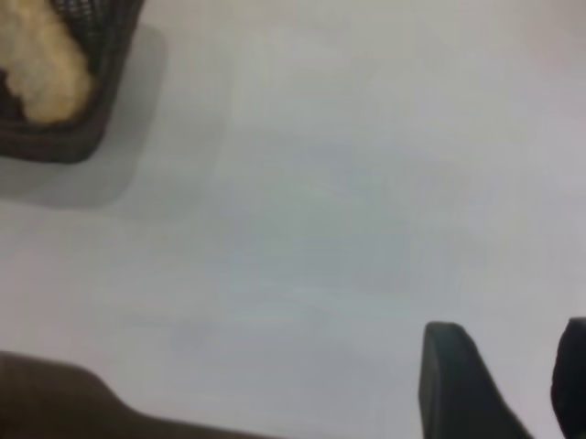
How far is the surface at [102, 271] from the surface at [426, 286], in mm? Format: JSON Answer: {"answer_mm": 251}
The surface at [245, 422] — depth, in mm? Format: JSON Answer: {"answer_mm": 387}
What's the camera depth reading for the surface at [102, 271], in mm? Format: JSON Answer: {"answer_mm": 426}
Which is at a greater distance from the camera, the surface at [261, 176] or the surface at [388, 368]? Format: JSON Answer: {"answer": "surface at [261, 176]"}
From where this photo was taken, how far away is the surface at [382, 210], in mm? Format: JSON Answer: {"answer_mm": 468}
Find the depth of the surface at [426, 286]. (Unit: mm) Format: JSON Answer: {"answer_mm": 441}
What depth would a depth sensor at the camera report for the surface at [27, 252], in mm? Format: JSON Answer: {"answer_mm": 429}
